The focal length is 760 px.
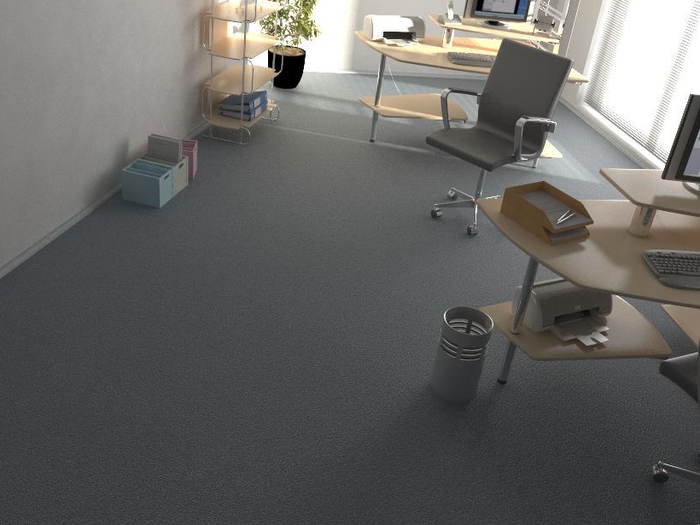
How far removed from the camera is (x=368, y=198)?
491 centimetres

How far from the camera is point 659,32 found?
19.1ft

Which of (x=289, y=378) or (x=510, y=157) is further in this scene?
(x=510, y=157)

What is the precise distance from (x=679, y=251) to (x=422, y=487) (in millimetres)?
1405

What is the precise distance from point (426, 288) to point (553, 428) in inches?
43.1

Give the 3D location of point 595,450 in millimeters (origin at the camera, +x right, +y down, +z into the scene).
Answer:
(1005, 769, 3122)

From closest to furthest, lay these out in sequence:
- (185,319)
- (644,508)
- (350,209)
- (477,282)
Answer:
(644,508), (185,319), (477,282), (350,209)

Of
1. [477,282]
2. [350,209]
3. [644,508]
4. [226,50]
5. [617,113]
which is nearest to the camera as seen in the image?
[644,508]

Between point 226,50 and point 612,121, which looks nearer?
point 226,50

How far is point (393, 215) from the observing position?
474cm

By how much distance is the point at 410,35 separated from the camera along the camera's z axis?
5.58m

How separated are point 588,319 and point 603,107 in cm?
373

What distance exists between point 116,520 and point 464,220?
2.92 meters

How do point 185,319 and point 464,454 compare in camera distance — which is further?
point 185,319

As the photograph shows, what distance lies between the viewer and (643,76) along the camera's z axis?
601cm

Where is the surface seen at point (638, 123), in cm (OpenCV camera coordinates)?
(232, -112, 608)

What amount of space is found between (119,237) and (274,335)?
1.19 meters

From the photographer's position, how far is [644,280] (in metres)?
2.88

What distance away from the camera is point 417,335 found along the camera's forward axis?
3667 mm

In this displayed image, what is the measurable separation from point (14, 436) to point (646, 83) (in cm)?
521

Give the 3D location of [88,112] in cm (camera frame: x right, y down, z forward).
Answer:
(-144, -82, 413)

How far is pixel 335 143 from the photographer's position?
18.5 feet

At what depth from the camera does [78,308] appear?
355 cm
